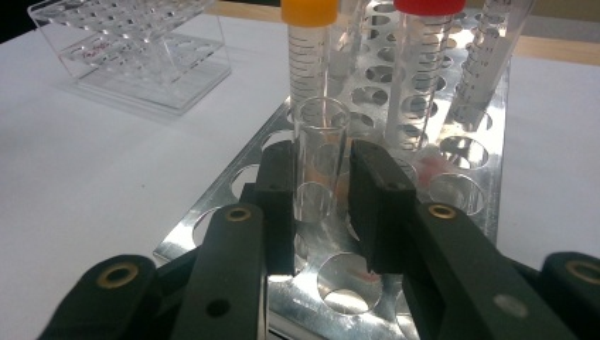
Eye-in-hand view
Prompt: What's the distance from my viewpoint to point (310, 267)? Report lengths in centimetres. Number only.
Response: 9.6

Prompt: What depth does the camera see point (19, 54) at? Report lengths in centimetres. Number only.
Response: 38.6

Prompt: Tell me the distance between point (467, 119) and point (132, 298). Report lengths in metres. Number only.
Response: 0.143

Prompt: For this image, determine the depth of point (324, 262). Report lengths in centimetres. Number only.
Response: 9.6

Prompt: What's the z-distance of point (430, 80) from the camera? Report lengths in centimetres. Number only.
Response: 10.9

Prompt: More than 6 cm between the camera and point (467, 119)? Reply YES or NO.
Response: YES.

